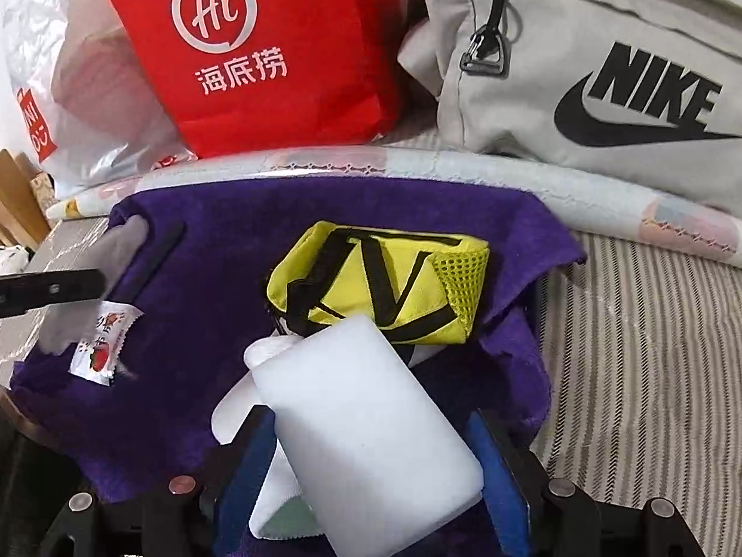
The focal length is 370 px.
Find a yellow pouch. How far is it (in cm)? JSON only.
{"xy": [419, 285], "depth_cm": 15.9}
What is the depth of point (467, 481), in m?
0.093
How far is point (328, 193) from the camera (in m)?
0.220
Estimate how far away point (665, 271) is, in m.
0.184
